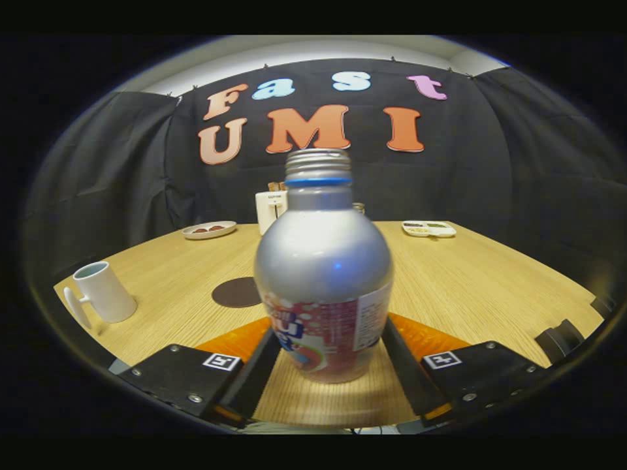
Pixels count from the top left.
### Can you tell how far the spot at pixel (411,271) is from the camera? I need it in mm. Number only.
377

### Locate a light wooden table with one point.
(477,281)

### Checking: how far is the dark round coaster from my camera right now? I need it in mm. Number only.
329

